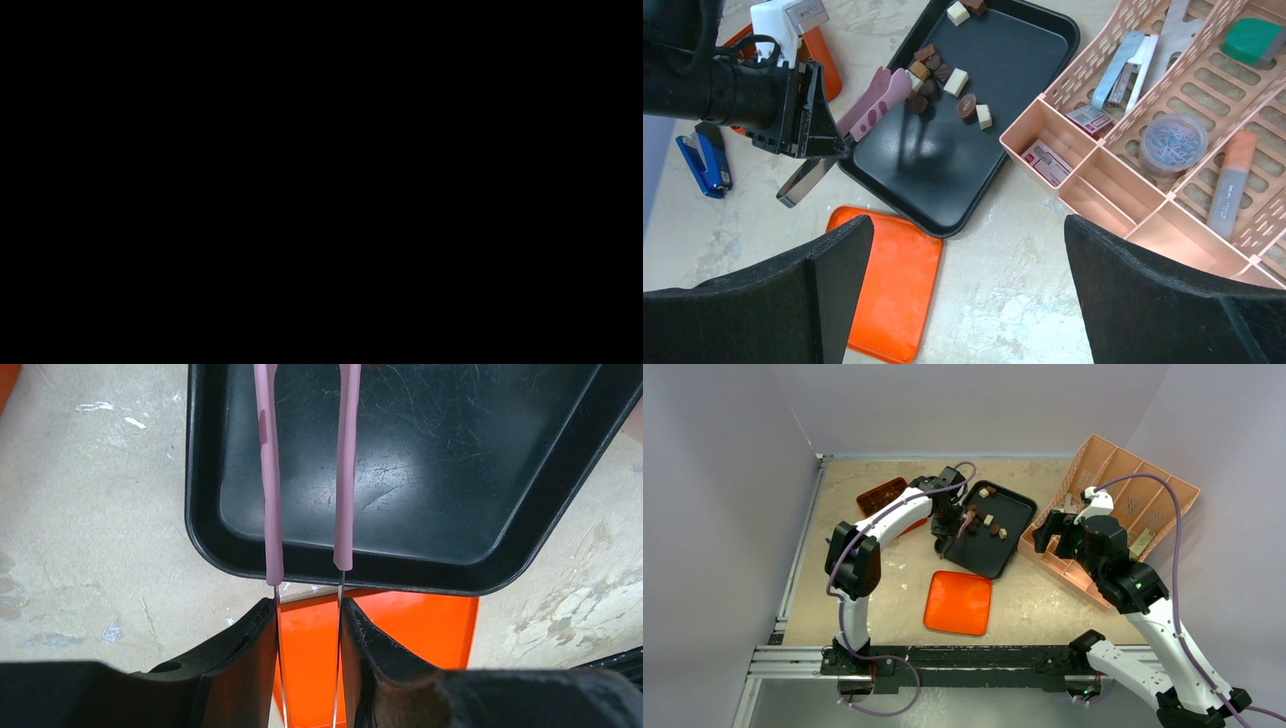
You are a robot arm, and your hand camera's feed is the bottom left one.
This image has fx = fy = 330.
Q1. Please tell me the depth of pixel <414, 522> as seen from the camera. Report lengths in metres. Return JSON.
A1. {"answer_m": 0.233}

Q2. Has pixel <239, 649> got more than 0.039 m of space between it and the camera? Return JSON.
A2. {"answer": true}

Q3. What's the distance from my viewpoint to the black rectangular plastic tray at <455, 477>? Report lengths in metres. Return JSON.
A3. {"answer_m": 0.219}

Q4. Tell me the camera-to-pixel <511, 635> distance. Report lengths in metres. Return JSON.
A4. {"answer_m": 0.324}

